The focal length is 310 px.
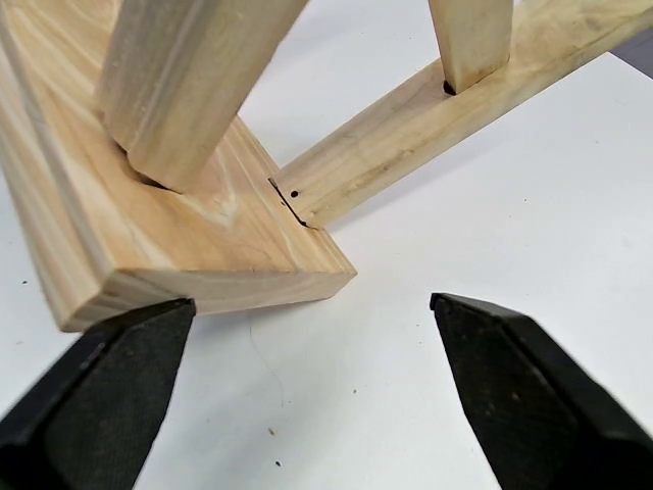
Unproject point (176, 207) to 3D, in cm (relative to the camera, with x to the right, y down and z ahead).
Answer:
(-4.6, -2.1, 9.8)

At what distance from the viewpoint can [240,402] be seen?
161 mm

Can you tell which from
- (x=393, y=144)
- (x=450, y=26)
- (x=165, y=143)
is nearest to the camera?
(x=165, y=143)

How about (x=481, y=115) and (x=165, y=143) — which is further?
(x=481, y=115)

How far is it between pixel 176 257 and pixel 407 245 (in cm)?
15.5

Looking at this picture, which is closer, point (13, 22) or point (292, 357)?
point (13, 22)

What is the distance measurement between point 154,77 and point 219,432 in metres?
0.149

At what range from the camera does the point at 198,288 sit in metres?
0.095

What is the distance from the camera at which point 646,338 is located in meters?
0.175

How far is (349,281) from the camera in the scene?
0.636ft

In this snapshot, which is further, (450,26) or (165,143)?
(450,26)

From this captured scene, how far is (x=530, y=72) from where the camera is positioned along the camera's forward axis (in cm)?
13.7

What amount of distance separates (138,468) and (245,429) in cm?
9.0

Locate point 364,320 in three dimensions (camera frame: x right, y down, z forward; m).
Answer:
(0.026, 0.028, 0.183)

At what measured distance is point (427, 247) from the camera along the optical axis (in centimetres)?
20.4

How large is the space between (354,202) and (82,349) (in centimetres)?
13.1

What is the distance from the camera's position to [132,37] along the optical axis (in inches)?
3.06

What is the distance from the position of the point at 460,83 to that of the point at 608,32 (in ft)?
0.201

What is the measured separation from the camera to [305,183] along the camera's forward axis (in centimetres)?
16.5

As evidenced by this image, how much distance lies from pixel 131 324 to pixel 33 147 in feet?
0.206

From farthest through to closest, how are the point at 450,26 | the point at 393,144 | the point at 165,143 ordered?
the point at 393,144 → the point at 450,26 → the point at 165,143

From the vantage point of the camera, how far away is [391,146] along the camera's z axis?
154 millimetres

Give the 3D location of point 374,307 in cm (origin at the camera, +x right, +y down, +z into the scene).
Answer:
(3.3, 2.1, 18.6)
